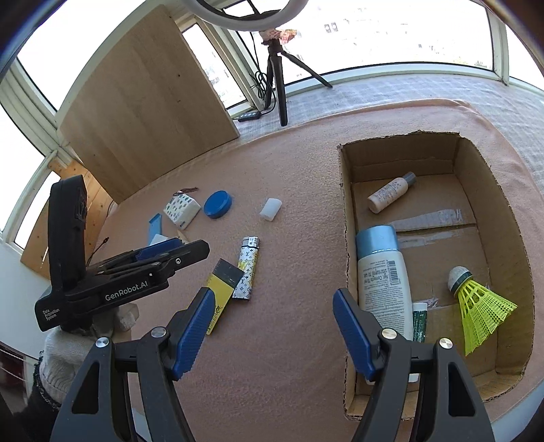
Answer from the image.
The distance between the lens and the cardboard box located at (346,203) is 18.0 cm.
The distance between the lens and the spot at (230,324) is 23.1 cm.
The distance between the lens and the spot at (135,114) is 38.1 cm.
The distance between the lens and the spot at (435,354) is 5.5 cm.
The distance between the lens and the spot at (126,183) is 55.4 cm.
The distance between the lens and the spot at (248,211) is 30.7 cm.
